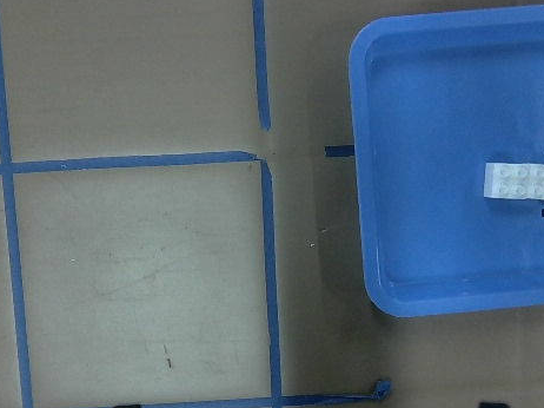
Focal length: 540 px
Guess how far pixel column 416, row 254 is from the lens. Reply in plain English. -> Maybe 523 millimetres.
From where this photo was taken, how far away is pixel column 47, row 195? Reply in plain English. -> Looks like 510 millimetres.
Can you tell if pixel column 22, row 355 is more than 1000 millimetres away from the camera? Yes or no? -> No
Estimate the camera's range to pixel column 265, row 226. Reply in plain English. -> Roughly 517 millimetres from the viewpoint.
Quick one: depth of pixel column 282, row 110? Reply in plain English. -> Roughly 510 millimetres.
